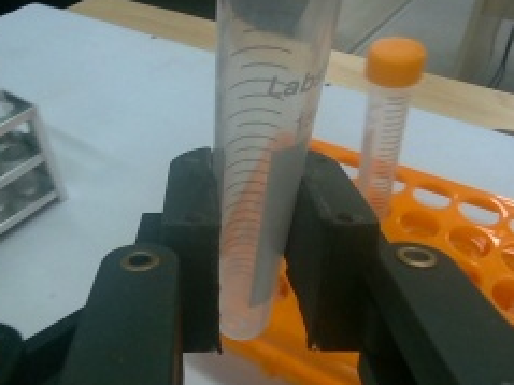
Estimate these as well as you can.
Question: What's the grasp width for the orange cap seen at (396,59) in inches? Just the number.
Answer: 0.8

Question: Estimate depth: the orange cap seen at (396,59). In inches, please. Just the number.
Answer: 6.7

